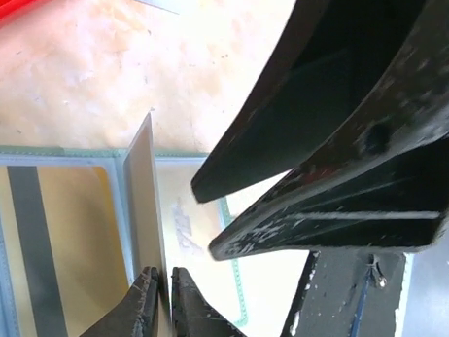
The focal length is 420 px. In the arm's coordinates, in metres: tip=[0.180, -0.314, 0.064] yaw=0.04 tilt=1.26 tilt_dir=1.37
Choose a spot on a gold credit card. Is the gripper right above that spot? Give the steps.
Gold credit card: pixel (58, 220)
Spot straight below the gripper: (102, 293)
Offset right in the image ≈ -0.023 m
Offset up in the image ≈ 0.029 m
Image right, in the arm's axes = (cos(yaw), sin(yaw)) = (cos(0.04), sin(0.04)) = (0.999, 0.040)
Image up, in the arm's axes = (-sin(yaw), cos(yaw)) = (-0.040, 0.999)
Move = offset right × image right + offset up × image up = -0.023 × (0.999, 0.040) + 0.029 × (-0.040, 0.999) = (-0.024, 0.028) m
New position = tip + move = (0.180, -0.314) + (-0.024, 0.028) = (0.156, -0.286) m
Length of the move = √((-0.024)² + 0.028²) = 0.037 m
Lined up (within 0.02 m)? 0.037 ≥ 0.02, so no
